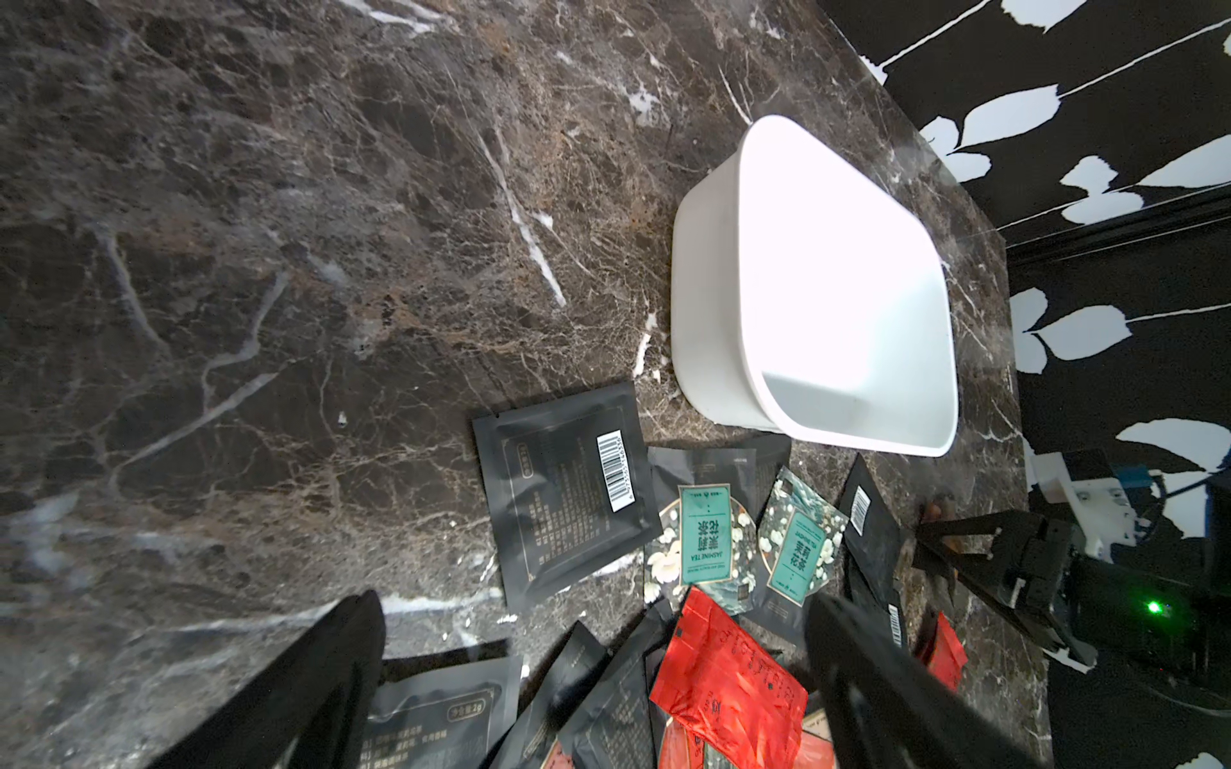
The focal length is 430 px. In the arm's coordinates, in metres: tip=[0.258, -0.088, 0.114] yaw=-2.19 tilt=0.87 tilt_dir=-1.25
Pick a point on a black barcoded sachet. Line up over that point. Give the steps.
Black barcoded sachet: pixel (567, 493)
Where the gripper would land: (466, 549)
Gap right in the picture ≈ 0.044 m
Gap up in the picture ≈ 0.019 m
Picture right, in the arm's axes = (cos(yaw), sin(yaw)) = (cos(-2.19), sin(-2.19)) = (-0.580, -0.814)
Picture up, in the arm's axes = (-sin(yaw), cos(yaw)) = (0.814, -0.580)
Move = gap right × picture right + gap up × picture up = 0.044 × (-0.580, -0.814) + 0.019 × (0.814, -0.580) = (-0.010, -0.047) m
Target = tip + move = (0.258, -0.088) + (-0.010, -0.047) = (0.248, -0.135) m
Distance to move = √((-0.010)² + (-0.047)²) = 0.048 m
Lined up already (within 0.02 m)? 0.048 ≥ 0.02, so no
